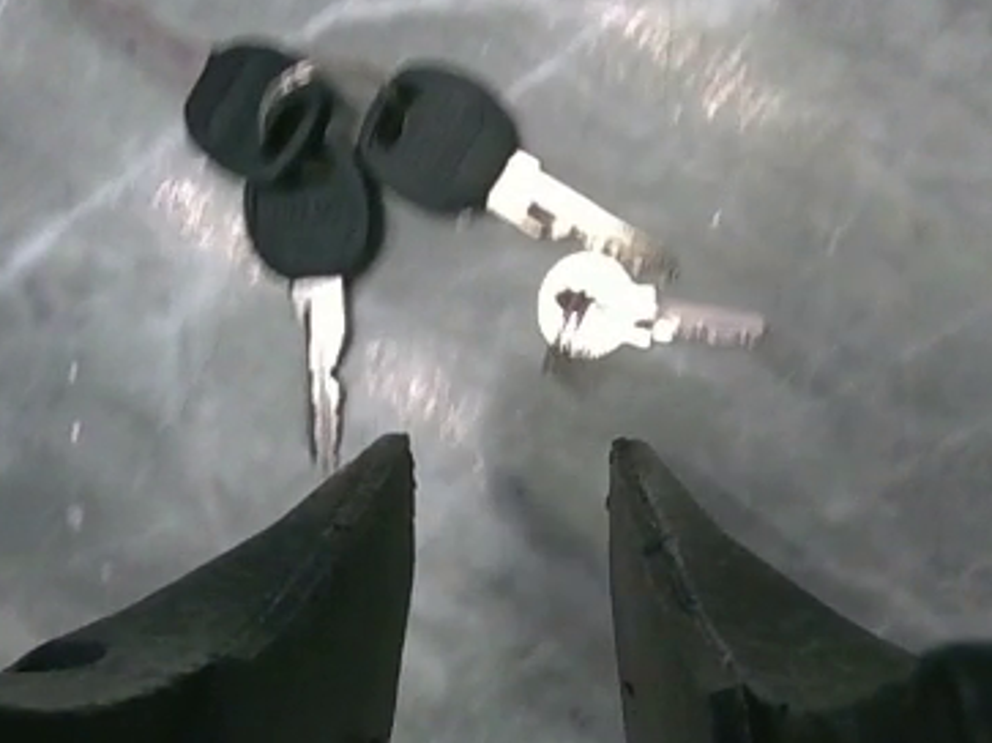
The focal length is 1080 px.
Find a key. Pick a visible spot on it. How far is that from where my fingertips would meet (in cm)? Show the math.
Where the fingertips would meet: pixel (508, 461), depth ≈ 14.9 cm
Key: pixel (438, 140), depth ≈ 17.0 cm
Ahead = object depth − fingertip depth = 17.0 − 14.9 = 2.1 cm
Right of the fingertips ≈ -1.2 cm
Down from the fingertips ≈ -4.8 cm
Distance = √(ahead² + right² + down²) = √(2.1² + (-1.2)² + (-4.8)²) = 5.4 cm
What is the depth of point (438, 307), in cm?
17.6
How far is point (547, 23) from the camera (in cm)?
17.0
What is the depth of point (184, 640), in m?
0.08
